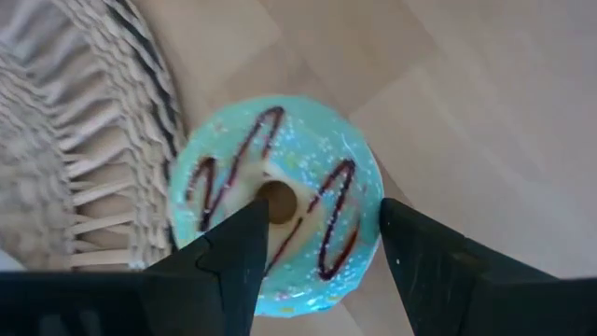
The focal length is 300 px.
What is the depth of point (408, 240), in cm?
8.5
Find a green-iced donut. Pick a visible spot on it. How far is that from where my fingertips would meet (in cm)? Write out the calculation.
Where the fingertips would meet: pixel (327, 218), depth ~ 10.9 cm
Green-iced donut: pixel (224, 168), depth ~ 10.4 cm
Forward = object depth - fingertip depth = 10.4 - 10.9 = -0.5 cm
Right of the fingertips ~ -3.6 cm
Down from the fingertips ~ -1.8 cm
Distance = sqrt(forward**2 + right**2 + down**2) = sqrt((-0.5)**2 + (-3.6)**2 + (-1.8)**2) = 4.1 cm
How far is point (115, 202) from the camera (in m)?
0.141
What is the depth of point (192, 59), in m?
0.140
